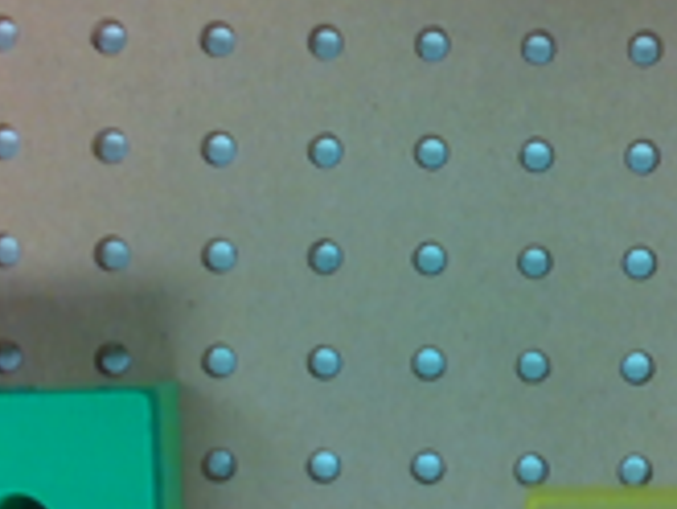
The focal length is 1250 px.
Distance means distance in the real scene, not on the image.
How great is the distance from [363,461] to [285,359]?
31 mm

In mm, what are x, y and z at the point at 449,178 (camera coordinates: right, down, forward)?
(26, -18, 301)

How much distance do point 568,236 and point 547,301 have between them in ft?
0.054

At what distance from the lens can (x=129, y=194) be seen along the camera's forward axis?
30.7 centimetres

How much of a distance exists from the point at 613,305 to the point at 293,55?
97 mm

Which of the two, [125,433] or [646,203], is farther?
[646,203]

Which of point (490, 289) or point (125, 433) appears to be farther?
point (490, 289)

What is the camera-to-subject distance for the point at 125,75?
1.010 ft

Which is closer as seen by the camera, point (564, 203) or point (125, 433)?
point (125, 433)

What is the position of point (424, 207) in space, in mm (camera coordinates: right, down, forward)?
(21, -11, 302)

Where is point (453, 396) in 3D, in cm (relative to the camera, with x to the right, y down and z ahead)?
(2.7, 3.4, 30.0)

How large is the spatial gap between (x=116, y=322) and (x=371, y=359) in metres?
0.061

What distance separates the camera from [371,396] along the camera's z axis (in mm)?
302

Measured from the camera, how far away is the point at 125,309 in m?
0.307

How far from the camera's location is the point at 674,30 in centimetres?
29.8

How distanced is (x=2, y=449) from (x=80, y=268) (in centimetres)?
5.0

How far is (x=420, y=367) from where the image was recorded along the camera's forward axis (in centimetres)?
30.2

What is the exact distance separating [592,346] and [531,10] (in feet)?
0.267

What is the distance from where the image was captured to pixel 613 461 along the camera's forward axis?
297mm

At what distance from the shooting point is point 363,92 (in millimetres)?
303

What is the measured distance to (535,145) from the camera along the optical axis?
302 millimetres
